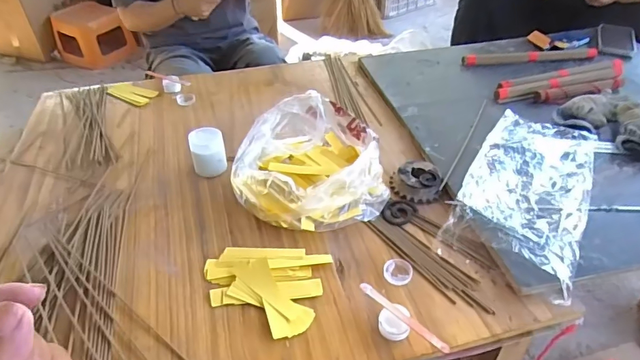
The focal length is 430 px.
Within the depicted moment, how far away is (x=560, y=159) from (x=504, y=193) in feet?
0.46

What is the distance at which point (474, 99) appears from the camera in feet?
2.86

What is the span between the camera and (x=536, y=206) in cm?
60.4

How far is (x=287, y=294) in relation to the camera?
0.54 m

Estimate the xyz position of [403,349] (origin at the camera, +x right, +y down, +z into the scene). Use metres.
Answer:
(0.096, 0.194, 0.490)

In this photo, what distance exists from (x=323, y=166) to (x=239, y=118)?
0.24m

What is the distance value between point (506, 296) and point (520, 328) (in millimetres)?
42

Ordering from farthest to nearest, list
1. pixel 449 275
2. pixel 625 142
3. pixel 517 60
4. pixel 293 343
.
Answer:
pixel 517 60 > pixel 625 142 > pixel 449 275 > pixel 293 343

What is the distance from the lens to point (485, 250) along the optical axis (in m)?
0.58

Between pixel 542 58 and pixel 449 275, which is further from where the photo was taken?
pixel 542 58

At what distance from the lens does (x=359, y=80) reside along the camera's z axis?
957 millimetres

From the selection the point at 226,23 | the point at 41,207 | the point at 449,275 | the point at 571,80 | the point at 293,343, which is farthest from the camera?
the point at 226,23

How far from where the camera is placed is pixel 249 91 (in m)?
0.92

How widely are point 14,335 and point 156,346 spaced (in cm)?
34.0

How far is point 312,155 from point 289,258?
0.22 metres

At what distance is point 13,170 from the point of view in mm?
722

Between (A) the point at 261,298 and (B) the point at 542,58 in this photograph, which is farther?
(B) the point at 542,58

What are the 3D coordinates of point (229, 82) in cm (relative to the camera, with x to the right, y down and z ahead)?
(-19.9, -21.4, 94.2)

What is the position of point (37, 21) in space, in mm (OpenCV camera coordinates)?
(-1181, -661, 1785)

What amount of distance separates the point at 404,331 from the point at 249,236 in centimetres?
25.1

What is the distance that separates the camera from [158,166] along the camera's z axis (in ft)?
2.39

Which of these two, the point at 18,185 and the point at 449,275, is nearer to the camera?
the point at 449,275

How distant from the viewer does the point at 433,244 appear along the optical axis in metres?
0.60
